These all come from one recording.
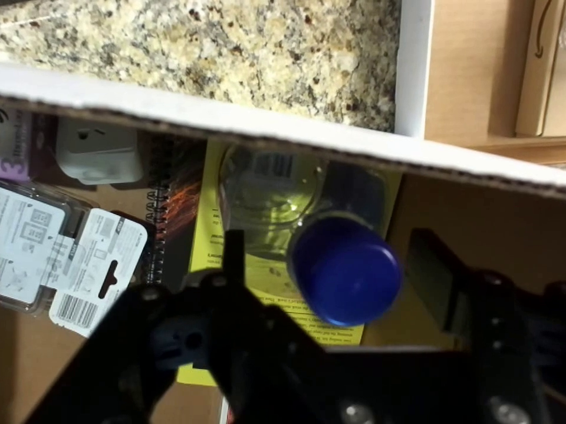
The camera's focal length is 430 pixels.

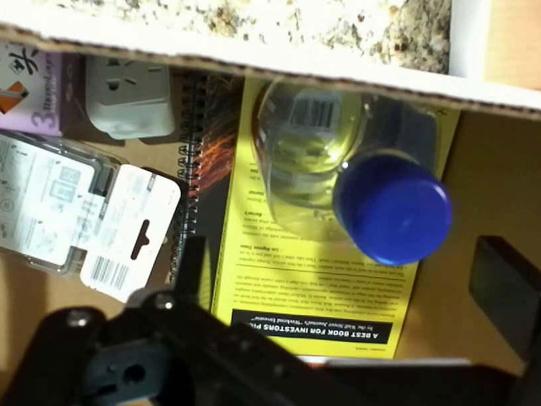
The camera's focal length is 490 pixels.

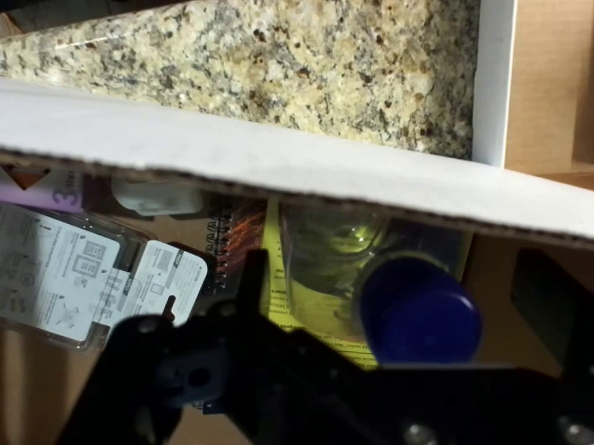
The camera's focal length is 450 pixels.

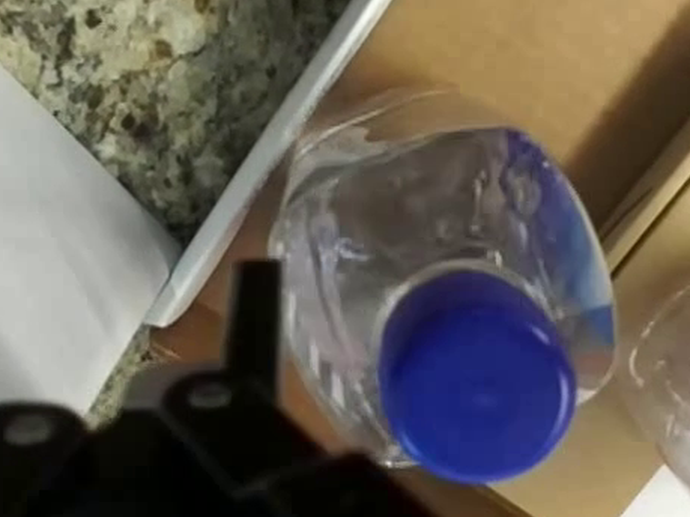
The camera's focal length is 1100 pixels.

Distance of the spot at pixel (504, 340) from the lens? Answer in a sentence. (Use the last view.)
Relative to the camera, the spot at pixel (504, 340) sits at a depth of 16.5 cm.
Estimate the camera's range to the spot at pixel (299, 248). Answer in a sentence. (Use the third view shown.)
The camera sees the spot at pixel (299, 248) at a depth of 17.0 cm.
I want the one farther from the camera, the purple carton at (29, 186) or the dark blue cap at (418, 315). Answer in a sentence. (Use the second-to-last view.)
Of the purple carton at (29, 186) and the dark blue cap at (418, 315), the one with the larger depth is the purple carton.
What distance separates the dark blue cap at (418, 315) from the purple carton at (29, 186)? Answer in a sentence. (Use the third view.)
A string stretched from the dark blue cap at (418, 315) to the purple carton at (29, 186) would measure 22.8 cm.
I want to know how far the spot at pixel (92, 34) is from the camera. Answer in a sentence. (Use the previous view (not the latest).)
The camera is separated from the spot at pixel (92, 34) by 29.6 cm.
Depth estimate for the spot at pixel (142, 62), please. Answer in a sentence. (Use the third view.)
The z-distance from the camera to the spot at pixel (142, 62) is 30.2 cm.
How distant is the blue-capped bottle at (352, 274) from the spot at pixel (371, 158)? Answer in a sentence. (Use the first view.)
Measured point to point, the spot at pixel (371, 158) and the blue-capped bottle at (352, 274) are 4.7 cm apart.
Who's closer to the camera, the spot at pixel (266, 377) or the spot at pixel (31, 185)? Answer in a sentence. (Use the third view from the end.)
Between the spot at pixel (31, 185) and the spot at pixel (266, 377), the nearer to the camera turns out to be the spot at pixel (266, 377).
